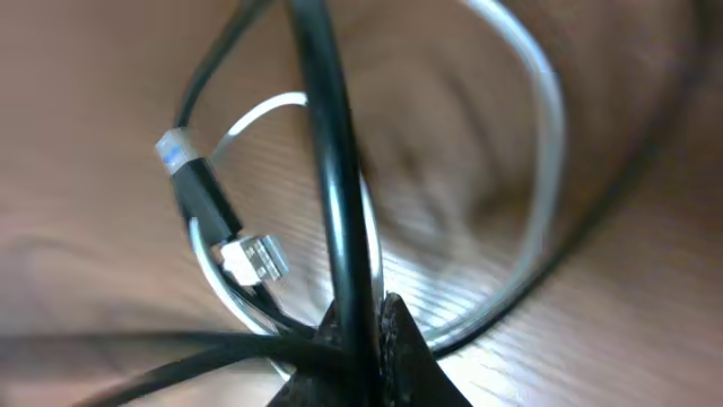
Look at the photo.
Projected onto the approach axis, the distance from the fingertips to the white plug at x=255, y=259 comes to 32 mm.
Relative to my fingers, the black plug at x=196, y=181 is on my left.
The TCP must translate sideways to align with the white plug at x=255, y=259, by 34 mm left.
The fingertips would draw level with the black plug at x=196, y=181 after a forward move of 41 mm.
For pointing at the black plug at x=196, y=181, the required shift in the wrist image is up.
